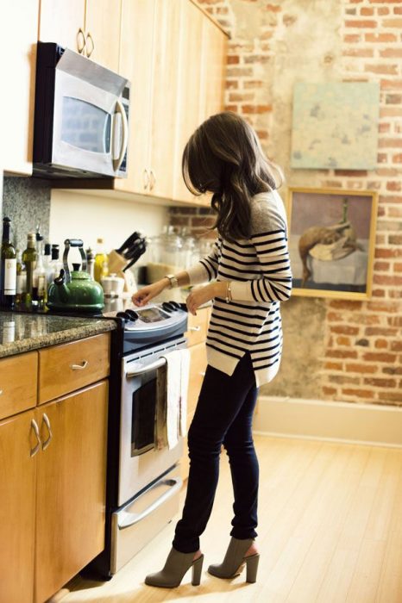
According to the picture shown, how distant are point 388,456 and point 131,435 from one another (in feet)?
7.16

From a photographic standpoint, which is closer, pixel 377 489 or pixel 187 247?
pixel 377 489

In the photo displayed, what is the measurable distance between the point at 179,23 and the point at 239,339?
6.80 feet

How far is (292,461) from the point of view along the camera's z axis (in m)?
4.20

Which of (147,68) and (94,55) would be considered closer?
(94,55)

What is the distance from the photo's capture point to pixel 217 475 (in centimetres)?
251

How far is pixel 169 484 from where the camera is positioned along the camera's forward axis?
3.13m

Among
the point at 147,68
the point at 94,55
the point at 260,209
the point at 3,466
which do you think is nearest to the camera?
the point at 3,466

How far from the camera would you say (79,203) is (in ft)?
12.1

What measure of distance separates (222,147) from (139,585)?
1448 mm

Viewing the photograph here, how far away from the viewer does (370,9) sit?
14.6 ft

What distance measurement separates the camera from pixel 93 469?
248cm

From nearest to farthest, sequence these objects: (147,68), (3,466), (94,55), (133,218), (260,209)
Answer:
1. (3,466)
2. (260,209)
3. (94,55)
4. (147,68)
5. (133,218)

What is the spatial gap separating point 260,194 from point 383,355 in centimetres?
252

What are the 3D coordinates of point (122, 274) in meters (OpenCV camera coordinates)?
(-0.36, -0.12, 3.58)

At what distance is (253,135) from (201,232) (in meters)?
2.45

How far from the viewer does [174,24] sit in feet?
12.4

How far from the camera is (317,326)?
468 centimetres

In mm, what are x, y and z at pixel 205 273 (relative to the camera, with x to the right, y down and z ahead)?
(16, -96, 2689)

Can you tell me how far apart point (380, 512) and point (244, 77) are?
8.57 ft

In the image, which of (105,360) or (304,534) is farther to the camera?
(304,534)

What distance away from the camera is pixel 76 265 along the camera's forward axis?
2.83 metres

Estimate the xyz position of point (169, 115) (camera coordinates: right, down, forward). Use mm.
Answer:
(-152, -904, 3811)
